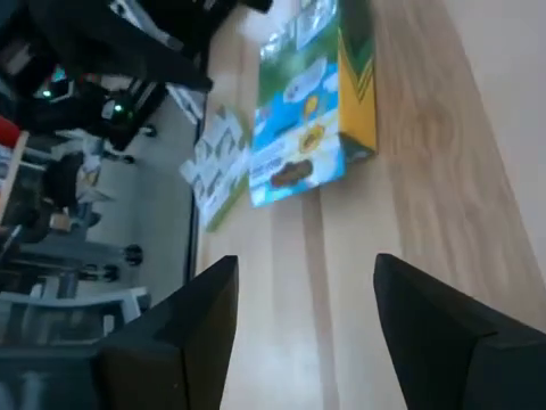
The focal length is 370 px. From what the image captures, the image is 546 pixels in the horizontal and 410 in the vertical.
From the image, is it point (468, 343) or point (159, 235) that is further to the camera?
point (159, 235)

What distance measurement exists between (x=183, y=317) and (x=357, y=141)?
0.129 meters

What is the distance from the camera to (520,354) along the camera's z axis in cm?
5.4

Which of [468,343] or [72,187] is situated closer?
[468,343]

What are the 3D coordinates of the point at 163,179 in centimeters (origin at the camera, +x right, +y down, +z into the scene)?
(-68.8, -16.1, 229.6)

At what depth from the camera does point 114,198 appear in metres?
2.584

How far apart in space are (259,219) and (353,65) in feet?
0.366

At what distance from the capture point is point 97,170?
8.193 ft

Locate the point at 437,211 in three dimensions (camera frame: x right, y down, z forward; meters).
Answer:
(0.066, 0.002, 0.150)

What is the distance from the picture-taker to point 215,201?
0.287m

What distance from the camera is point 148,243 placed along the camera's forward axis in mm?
2199

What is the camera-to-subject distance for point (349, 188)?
190mm

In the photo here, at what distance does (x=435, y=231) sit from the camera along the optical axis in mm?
148

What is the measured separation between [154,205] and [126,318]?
1.257 m

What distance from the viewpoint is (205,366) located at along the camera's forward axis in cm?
7.0

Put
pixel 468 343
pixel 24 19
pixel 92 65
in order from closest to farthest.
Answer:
1. pixel 468 343
2. pixel 24 19
3. pixel 92 65

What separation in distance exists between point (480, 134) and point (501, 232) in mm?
40

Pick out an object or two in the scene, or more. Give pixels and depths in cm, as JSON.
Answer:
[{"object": "packets", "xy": [304, 108], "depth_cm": 18.9}]
